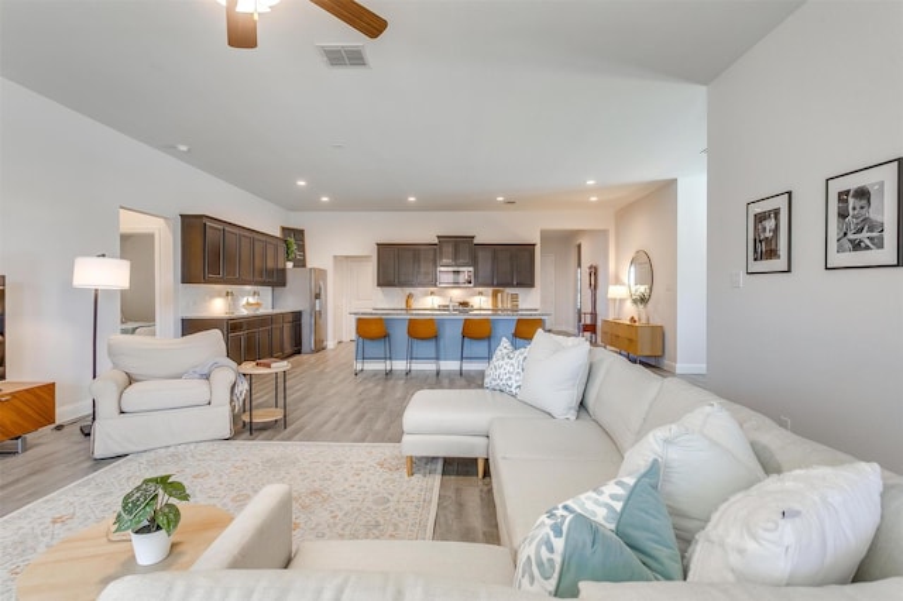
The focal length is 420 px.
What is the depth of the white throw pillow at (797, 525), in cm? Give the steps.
Edges: (696, 534), (875, 533)
Real size ≈ 31.1 cm
Size in pixels = √((875 - 696)² + (534 - 533)²) = 179 px
Depth = focal length · real size / size in pixels = 420 · 31.1 / 179 = 73.0 cm
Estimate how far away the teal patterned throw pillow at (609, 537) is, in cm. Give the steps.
Edges: (514, 573), (678, 545)
Real size ≈ 31.9 cm
Size in pixels = √((678 - 514)² + (573 - 545)²) = 166 px
Depth = focal length · real size / size in pixels = 420 · 31.9 / 166 = 80.7 cm
